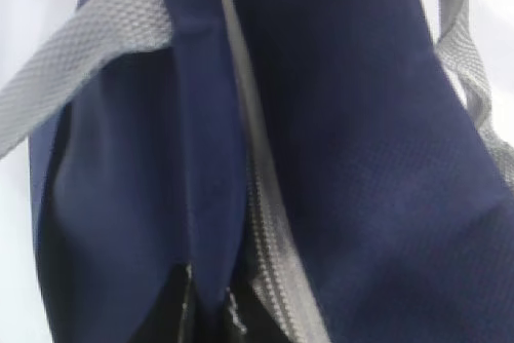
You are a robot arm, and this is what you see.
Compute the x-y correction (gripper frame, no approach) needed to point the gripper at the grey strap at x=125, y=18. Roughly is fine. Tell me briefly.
It's 2 centimetres to the left and 6 centimetres up.
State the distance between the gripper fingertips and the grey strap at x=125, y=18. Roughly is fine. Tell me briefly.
8 centimetres, roughly.
